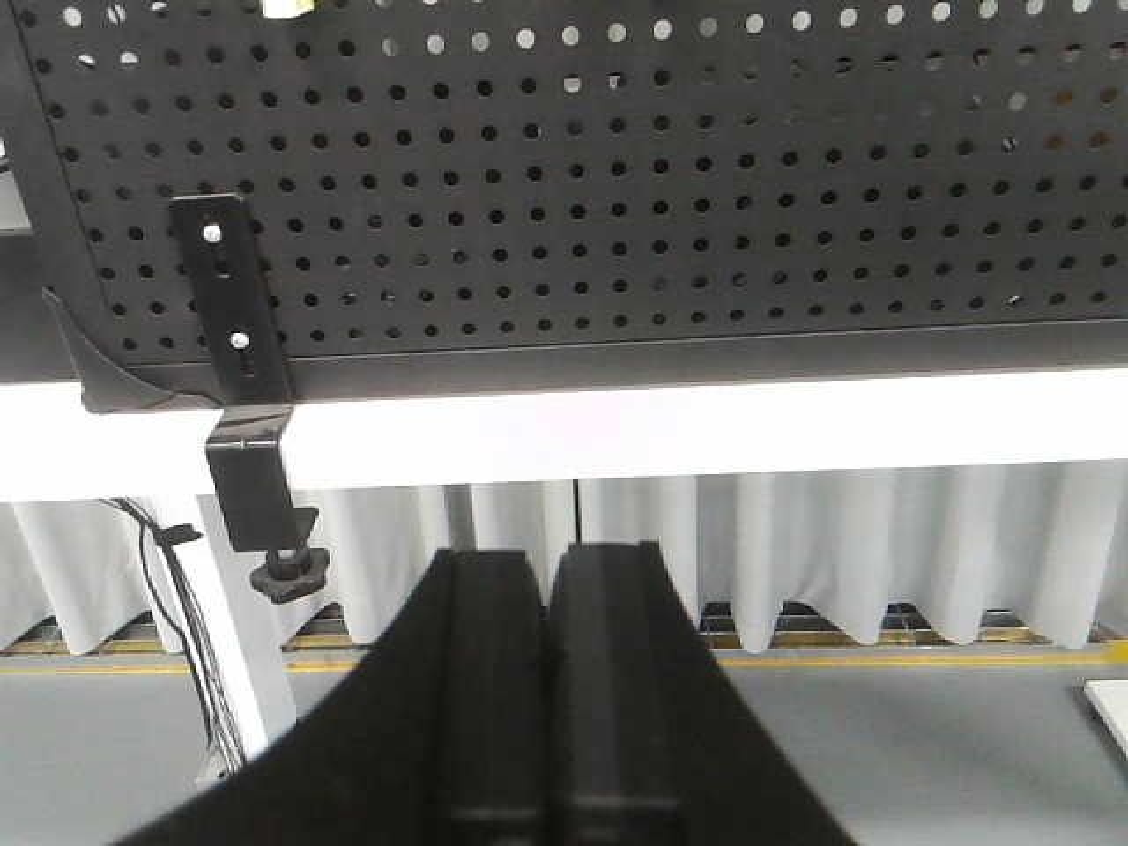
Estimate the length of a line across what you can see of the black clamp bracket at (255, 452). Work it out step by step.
Real size ≈ 18.4 cm
Edge pixels: (201, 196), (287, 601)
Apparent size = √((287 − 201)² + (601 − 196)²) = 414 px
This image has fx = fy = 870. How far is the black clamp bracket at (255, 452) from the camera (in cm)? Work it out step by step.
Distance = focal length × real size ÷ apparent size = 870 × 18.4 ÷ 414 = 38.7 cm
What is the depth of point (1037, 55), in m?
0.308
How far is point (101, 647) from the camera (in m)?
1.440
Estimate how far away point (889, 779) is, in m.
1.170
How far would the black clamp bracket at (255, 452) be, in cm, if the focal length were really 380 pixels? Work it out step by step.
Distance = focal length × real size ÷ apparent size = 380 × 18.4 ÷ 414 = 16.9 cm
